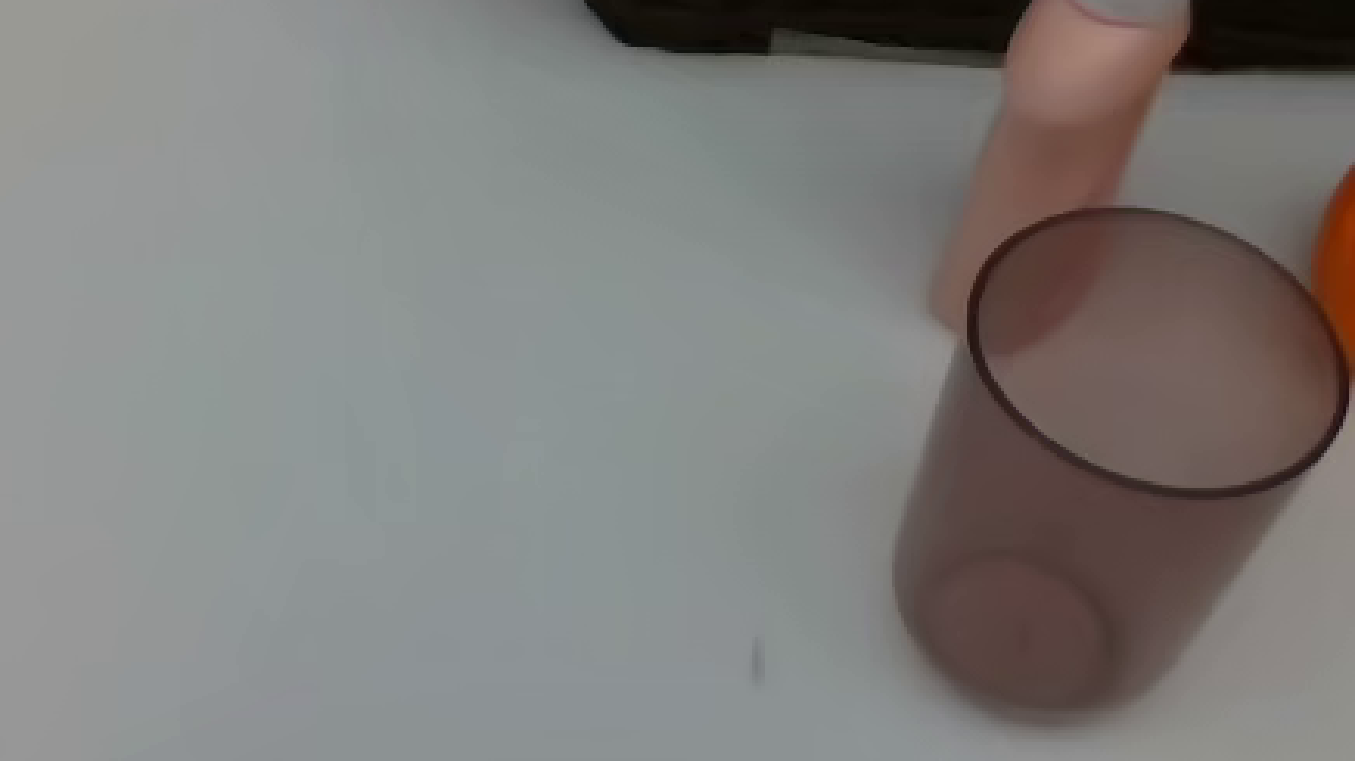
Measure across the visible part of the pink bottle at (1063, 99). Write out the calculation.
True size ≈ 3.3 cm
Edges: (1003, 72), (1139, 133)
Size in pixels = √((1139 - 1003)² + (133 - 72)²) = 149 px
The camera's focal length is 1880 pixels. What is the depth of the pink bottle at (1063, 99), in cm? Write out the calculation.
Distance from the camera = focal length · true size / size in pixels = 1880 · 3.3 / 149 = 41.6 cm
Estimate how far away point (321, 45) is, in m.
0.520
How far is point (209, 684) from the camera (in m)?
0.405
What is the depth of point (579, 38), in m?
0.528
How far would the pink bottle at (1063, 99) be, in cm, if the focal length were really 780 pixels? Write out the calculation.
Distance from the camera = focal length · true size / size in pixels = 780 · 3.3 / 149 = 17.3 cm
